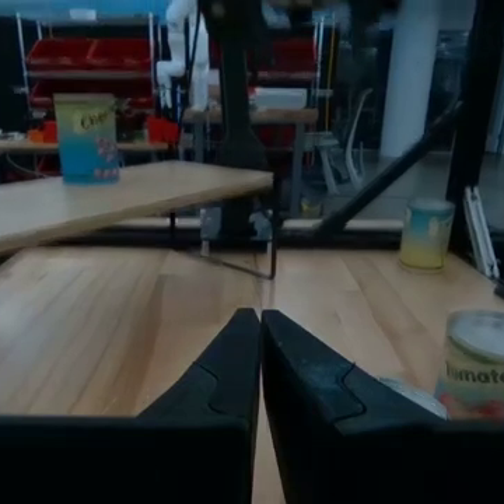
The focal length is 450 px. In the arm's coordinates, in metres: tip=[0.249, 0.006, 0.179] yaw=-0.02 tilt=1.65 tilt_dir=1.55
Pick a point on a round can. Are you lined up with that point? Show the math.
Round can: at (500, 349)
Going straight down, the gripper lands: below the picture
Gap right in the picture ≈ 0.166 m
Gap up in the picture ≈ 0.160 m
Picture right, in the arm's axes = (cos(yaw), sin(yaw)) = (cos(-0.02), sin(-0.02)) = (1.000, -0.020)
Picture up, in the arm's axes = (-sin(yaw), cos(yaw)) = (0.020, 1.000)
Move = gap right × picture right + gap up × picture up = 0.166 × (1.000, -0.020) + 0.160 × (0.020, 1.000) = (0.169, 0.157) m
Target = tip + move = (0.249, 0.006) + (0.169, 0.157) = (0.418, 0.163) m
Length of the move = √(0.169² + 0.157²) = 0.231 m
Lined up (within 0.02 m)? 0.231 ≥ 0.02, so no
